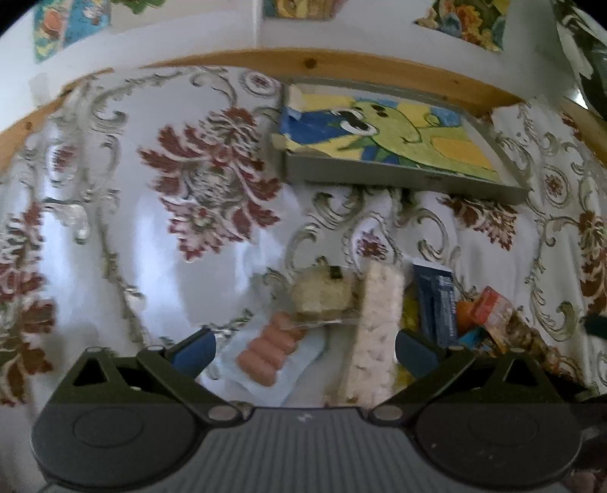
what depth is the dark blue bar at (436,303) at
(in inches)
around 9.1 inches
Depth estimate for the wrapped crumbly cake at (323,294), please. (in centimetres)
around 22.1 centimetres
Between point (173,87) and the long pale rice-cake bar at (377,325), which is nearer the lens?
the long pale rice-cake bar at (377,325)
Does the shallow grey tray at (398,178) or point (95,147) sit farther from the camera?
the shallow grey tray at (398,178)
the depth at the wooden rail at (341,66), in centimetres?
around 39.6 centimetres
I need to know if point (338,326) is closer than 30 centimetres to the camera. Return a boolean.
true
